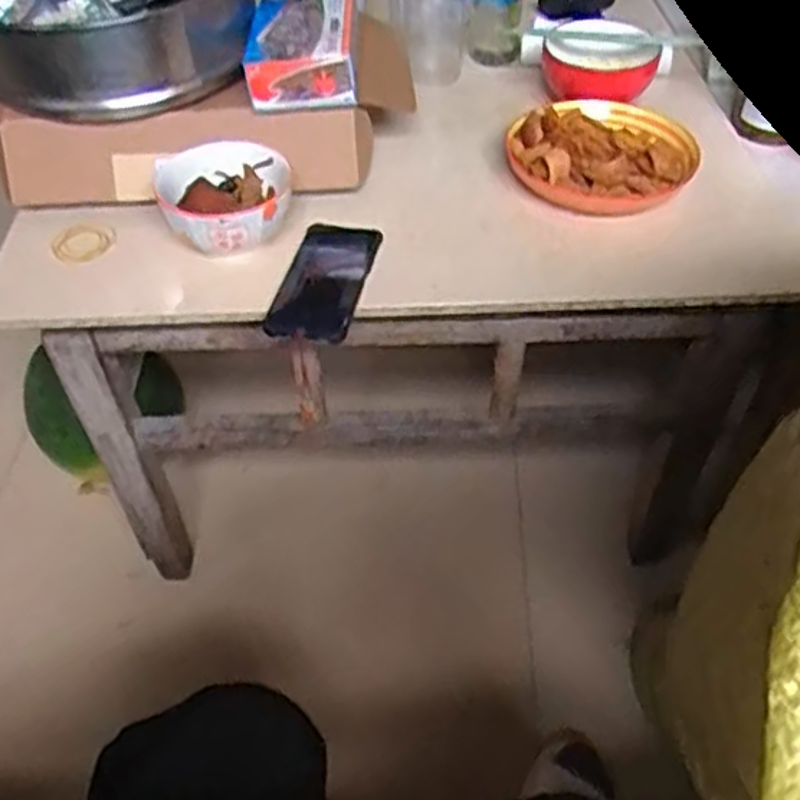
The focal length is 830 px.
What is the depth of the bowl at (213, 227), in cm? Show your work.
Endpoints: (155, 196), (291, 196)
Physical span ≈ 13.5 cm
Span in pixels = 291 − 155 = 136 px
Depth = focal length × physical span ÷ span in pixels = 830 × 13.5 ÷ 136 = 82.4 cm
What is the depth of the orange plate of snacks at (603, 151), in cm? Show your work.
Endpoints: (506, 158), (701, 158)
Physical span ≈ 21.5 cm
Span in pixels = 701 − 506 = 195 px
Depth = focal length × physical span ÷ span in pixels = 830 × 21.5 ÷ 195 = 91.5 cm
